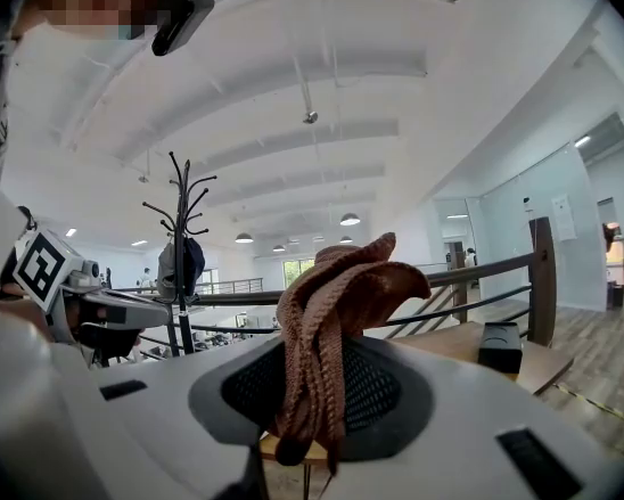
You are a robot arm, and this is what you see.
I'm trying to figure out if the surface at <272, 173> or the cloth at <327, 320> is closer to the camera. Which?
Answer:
the cloth at <327, 320>
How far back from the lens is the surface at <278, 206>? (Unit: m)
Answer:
5.606 m
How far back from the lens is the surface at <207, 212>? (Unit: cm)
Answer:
510.9 cm
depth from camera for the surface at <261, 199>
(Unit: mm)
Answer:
5065 mm
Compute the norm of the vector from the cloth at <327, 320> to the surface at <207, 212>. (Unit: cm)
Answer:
621.4 cm
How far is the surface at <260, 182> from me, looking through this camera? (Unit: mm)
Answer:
4432 mm
